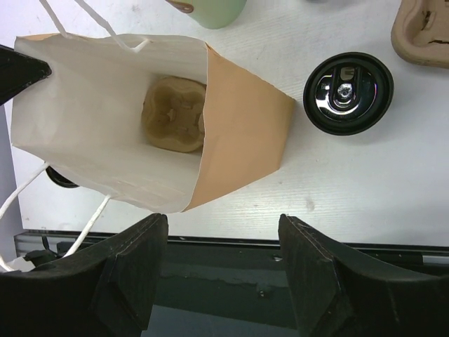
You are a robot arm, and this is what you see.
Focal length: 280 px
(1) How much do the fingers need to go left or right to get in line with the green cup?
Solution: 11 millimetres left
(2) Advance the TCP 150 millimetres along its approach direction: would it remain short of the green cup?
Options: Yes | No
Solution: Yes
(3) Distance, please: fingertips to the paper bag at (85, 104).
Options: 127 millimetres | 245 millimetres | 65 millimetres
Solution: 245 millimetres
